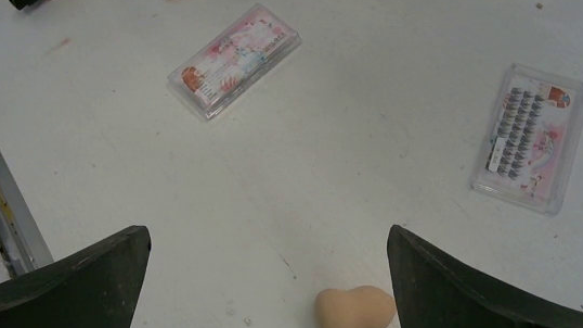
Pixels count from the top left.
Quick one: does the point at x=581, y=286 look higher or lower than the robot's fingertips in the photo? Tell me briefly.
The point at x=581, y=286 is lower in the photo.
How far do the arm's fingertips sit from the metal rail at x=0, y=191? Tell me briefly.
Right now, the metal rail at x=0, y=191 is 366 mm from the gripper tips.
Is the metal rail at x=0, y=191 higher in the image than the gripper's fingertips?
Yes.
